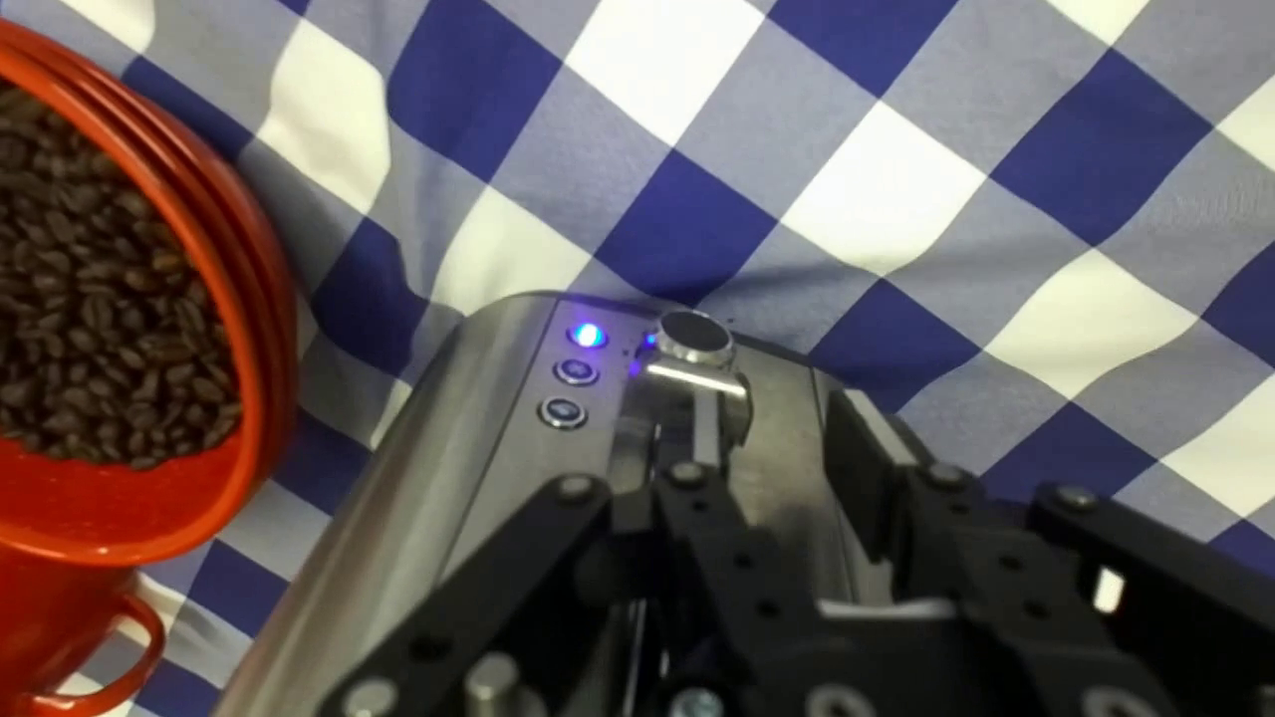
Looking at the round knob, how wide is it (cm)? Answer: 2.0 cm
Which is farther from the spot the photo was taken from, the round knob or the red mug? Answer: the red mug
